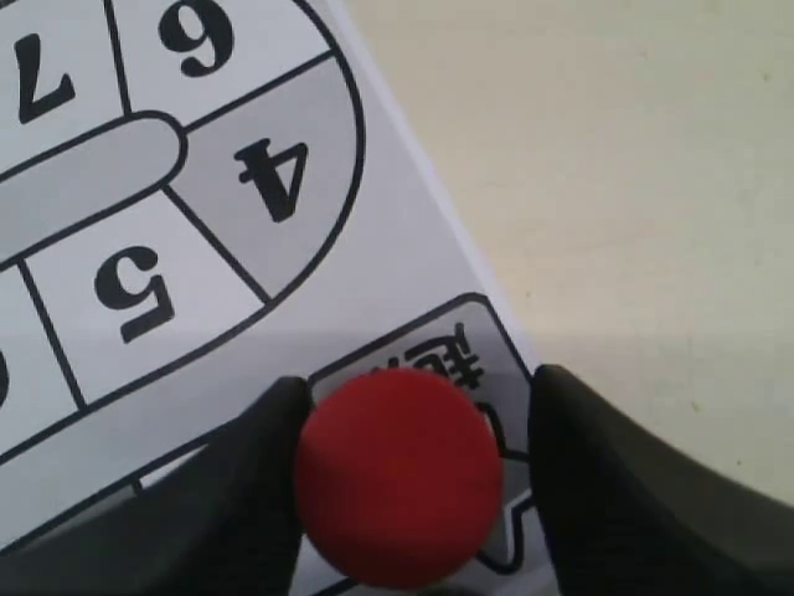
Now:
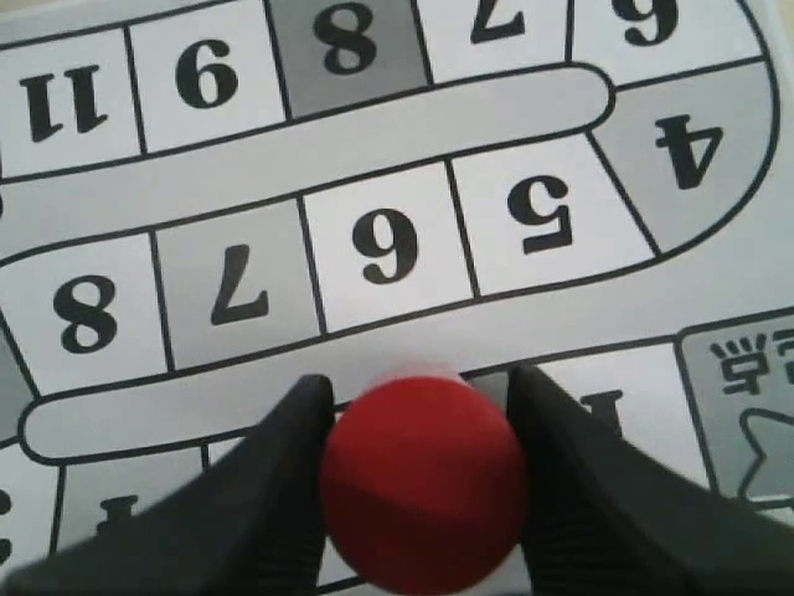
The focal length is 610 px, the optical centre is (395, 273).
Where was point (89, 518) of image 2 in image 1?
out of view
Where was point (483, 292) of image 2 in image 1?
[88, 400]
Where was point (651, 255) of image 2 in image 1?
[261, 304]
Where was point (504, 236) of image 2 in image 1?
[99, 329]
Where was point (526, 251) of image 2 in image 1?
[126, 339]
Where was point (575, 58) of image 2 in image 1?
[134, 109]
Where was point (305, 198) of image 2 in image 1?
out of view
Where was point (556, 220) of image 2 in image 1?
[152, 294]
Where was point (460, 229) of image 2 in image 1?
[49, 335]
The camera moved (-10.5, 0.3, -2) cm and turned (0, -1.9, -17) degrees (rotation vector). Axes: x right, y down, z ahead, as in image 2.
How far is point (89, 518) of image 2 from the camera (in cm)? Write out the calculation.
Same point in image 1: out of view, so can't triangulate
Depth ≈ 17.5 cm
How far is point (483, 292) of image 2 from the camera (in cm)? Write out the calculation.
Same point in image 1: (88, 400)
Lens distortion: small
Without the rotation = (88, 400) rotated by (0, 1.9, 17) degrees = (90, 307)
Parallax in x = 90 − 483 = -393 px
Pixels from centre = 90 − 395 = -305 px
Depth = (focal length × move right − pixels from centre × move ahead) / parallax = (610 × (-10.5) − (-305) × (-2)) / (-393) = (-6405 − 610) / (-393) = -7015 / (-393) = 17.8 cm
